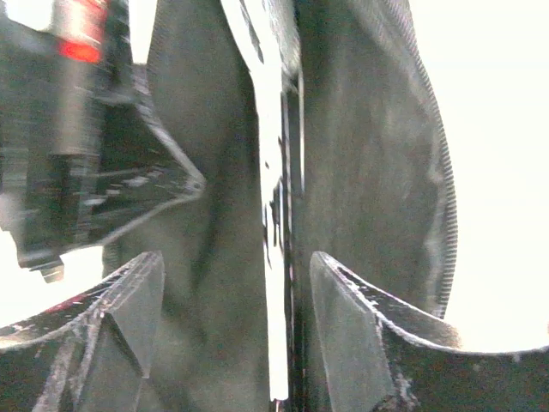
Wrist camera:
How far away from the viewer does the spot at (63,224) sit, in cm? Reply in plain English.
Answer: The spot at (63,224) is at a depth of 12.1 cm.
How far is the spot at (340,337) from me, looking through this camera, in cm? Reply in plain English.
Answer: The spot at (340,337) sits 10.6 cm from the camera.
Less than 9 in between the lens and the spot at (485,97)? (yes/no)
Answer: No.
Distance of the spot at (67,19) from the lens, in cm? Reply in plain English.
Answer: The z-distance from the camera to the spot at (67,19) is 8.9 cm.
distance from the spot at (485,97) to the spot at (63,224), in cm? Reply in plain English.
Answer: The distance from the spot at (485,97) to the spot at (63,224) is 36.6 cm.
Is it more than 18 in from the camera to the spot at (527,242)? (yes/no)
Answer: No.
